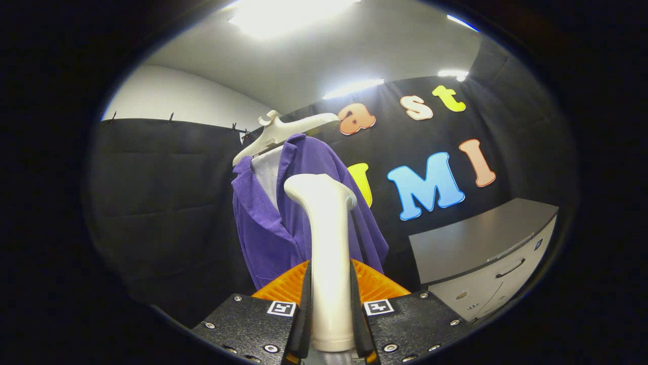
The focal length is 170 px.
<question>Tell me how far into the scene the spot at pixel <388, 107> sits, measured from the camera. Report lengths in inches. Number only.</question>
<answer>34</answer>
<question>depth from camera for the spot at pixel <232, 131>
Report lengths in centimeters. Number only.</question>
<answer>118</answer>
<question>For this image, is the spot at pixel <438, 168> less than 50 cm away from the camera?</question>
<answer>No.</answer>
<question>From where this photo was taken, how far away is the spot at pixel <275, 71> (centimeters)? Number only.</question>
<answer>178</answer>
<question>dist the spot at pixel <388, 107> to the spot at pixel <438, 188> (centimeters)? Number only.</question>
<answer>63</answer>
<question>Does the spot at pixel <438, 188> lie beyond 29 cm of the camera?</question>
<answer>Yes.</answer>
